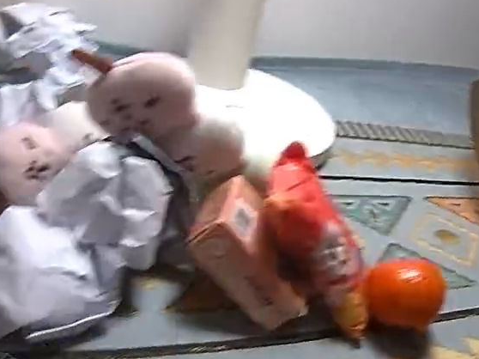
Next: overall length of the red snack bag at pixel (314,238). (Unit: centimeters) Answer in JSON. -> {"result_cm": 8.5}
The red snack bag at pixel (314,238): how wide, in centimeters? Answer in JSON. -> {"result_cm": 2.9}
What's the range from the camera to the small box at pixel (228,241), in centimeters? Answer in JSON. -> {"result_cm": 20.7}
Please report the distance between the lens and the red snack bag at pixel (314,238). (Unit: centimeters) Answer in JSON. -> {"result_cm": 21.6}
